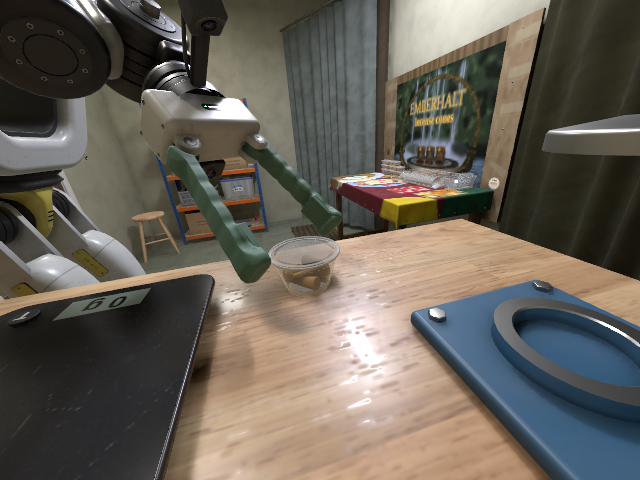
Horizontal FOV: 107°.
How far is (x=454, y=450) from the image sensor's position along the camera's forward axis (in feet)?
0.34

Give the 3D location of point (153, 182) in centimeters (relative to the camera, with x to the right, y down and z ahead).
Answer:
(-201.9, -69.7, 289.6)

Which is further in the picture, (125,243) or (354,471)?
(125,243)

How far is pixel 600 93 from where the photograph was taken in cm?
77.1

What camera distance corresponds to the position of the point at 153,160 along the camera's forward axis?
2817 mm

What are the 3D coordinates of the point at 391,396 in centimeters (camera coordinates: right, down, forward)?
(3.9, 8.4, 12.9)

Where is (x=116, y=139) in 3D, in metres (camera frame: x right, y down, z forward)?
(-2.243, -1.108, 2.632)

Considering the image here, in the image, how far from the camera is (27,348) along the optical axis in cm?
15.8

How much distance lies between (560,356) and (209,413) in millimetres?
192

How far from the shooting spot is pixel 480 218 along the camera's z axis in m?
1.36

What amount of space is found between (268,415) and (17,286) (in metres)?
0.71

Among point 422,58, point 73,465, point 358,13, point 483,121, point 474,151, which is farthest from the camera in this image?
point 358,13

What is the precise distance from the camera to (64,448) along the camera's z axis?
0.10 metres

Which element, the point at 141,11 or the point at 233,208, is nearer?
the point at 141,11

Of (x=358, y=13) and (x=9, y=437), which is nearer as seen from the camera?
(x=9, y=437)

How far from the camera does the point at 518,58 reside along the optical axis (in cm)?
107.2

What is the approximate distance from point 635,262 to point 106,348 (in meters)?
1.19

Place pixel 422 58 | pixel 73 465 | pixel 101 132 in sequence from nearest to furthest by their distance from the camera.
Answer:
pixel 73 465, pixel 422 58, pixel 101 132

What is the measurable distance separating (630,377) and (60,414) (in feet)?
0.91

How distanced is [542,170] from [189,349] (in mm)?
1409

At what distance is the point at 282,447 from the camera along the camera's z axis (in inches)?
4.37

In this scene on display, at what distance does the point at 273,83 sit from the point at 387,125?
1589 mm

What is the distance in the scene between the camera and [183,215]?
10.217 ft
